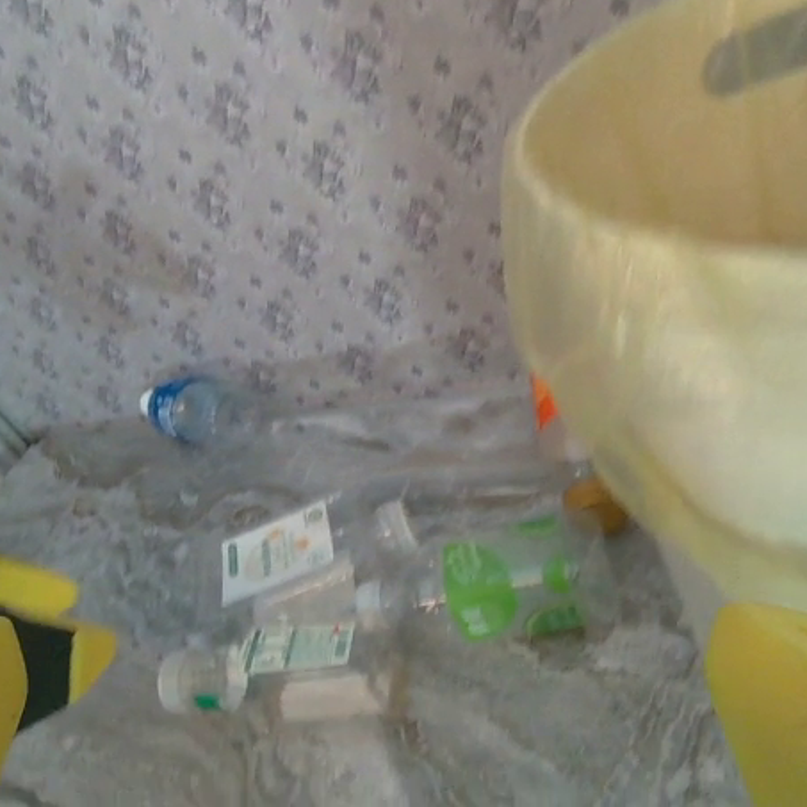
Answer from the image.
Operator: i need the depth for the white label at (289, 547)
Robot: approximately 501 mm
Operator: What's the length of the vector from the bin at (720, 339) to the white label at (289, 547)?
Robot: approximately 387 mm
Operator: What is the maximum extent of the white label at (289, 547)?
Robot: approximately 87 mm
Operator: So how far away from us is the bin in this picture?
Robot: approximately 162 mm
